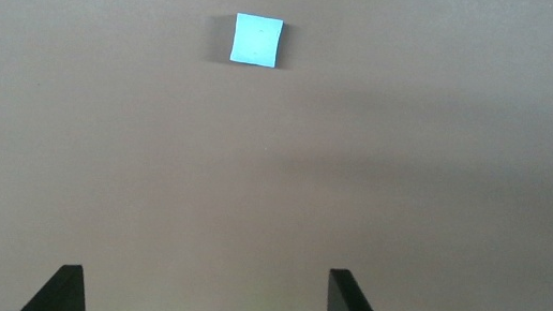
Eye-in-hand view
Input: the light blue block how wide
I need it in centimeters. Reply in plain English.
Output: To grasp the light blue block, the gripper must open about 5.7 cm.
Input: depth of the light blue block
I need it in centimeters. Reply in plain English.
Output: The camera's distance to the light blue block comes out to 53.9 cm.
